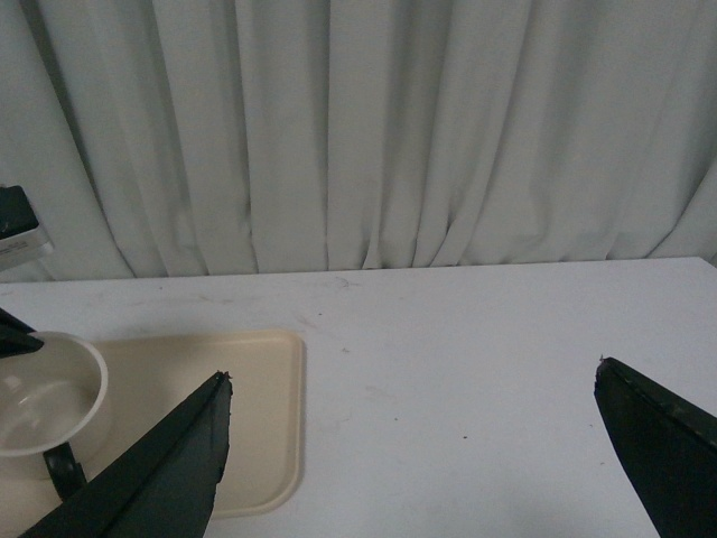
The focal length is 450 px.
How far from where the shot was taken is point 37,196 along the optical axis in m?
0.532

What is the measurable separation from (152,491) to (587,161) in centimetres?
60.4

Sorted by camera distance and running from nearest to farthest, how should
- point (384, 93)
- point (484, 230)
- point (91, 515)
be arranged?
point (91, 515)
point (384, 93)
point (484, 230)

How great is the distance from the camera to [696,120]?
0.539 m

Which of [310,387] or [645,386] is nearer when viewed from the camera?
[645,386]

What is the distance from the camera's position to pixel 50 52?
46.1 centimetres

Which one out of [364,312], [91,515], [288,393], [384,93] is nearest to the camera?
[91,515]

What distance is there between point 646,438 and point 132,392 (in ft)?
1.536

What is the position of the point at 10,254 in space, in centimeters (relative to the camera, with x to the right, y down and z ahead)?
(-22.5, -1.3, 28.6)

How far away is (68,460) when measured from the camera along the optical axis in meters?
0.323

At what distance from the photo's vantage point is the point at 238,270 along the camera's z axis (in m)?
0.631

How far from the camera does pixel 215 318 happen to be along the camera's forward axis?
552 millimetres

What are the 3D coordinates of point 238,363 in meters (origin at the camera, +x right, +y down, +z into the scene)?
(-0.131, 0.096, 0.481)

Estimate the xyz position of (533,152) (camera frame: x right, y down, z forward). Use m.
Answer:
(0.213, -0.148, 0.542)

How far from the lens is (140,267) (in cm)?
61.9

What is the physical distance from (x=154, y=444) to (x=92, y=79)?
0.520m

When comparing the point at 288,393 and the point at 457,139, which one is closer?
the point at 288,393

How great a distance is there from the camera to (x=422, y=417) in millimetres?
418

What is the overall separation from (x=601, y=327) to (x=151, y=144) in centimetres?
56.3

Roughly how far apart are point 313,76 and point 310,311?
10.72 inches

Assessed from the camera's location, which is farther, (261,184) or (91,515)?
(261,184)

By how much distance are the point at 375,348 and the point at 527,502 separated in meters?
0.217

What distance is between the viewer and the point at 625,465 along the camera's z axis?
8.9 centimetres
